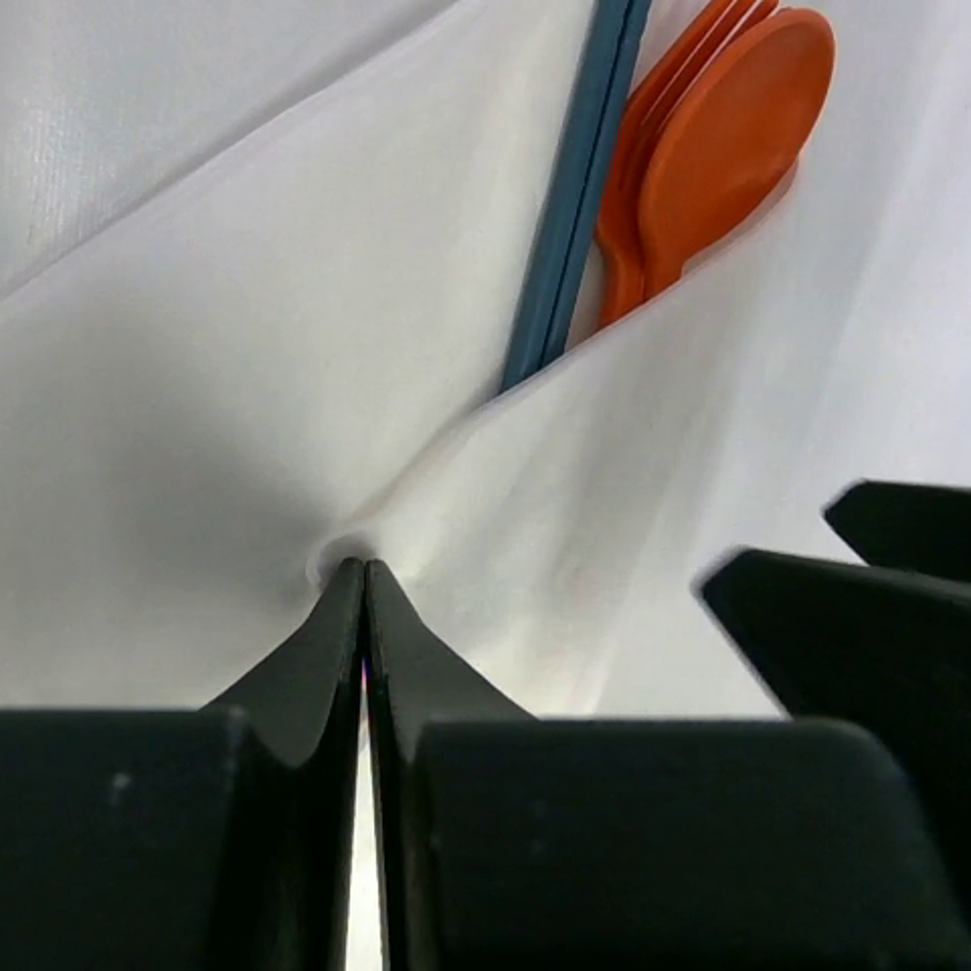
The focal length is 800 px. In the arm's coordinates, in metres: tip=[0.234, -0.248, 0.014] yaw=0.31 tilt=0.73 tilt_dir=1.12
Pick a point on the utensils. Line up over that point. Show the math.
Utensils: pixel (721, 140)
Going straight down, the gripper lands at: (342, 574)
Offset right in the image ≈ 0.073 m
Offset up in the image ≈ 0.078 m
Image right, in the arm's axes = (cos(yaw), sin(yaw)) = (cos(0.31), sin(0.31)) = (0.952, 0.305)
Image up, in the arm's axes = (-sin(yaw), cos(yaw)) = (-0.305, 0.952)
Move = offset right × image right + offset up × image up = 0.073 × (0.952, 0.305) + 0.078 × (-0.305, 0.952) = (0.046, 0.097) m
Target = tip + move = (0.234, -0.248) + (0.046, 0.097) = (0.280, -0.151) m
Distance to move = √(0.046² + 0.097²) = 0.107 m
Lined up to begin with (within 0.02 m)? 0.107 ≥ 0.02, so no
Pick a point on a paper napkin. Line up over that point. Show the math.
Paper napkin: pixel (130, 403)
Going straight down, the gripper lands at: (342, 574)
Offset right in the image ≈ -0.037 m
Offset up in the image ≈ 0.039 m
Image right, in the arm's axes = (cos(yaw), sin(yaw)) = (cos(0.31), sin(0.31)) = (0.952, 0.305)
Image up, in the arm's axes = (-sin(yaw), cos(yaw)) = (-0.305, 0.952)
Move = offset right × image right + offset up × image up = -0.037 × (0.952, 0.305) + 0.039 × (-0.305, 0.952) = (-0.047, 0.026) m
Target = tip + move = (0.234, -0.248) + (-0.047, 0.026) = (0.187, -0.222) m
Distance to move = √((-0.047)² + 0.026²) = 0.054 m
Lined up to begin with (within 0.02 m)? 0.054 ≥ 0.02, so no
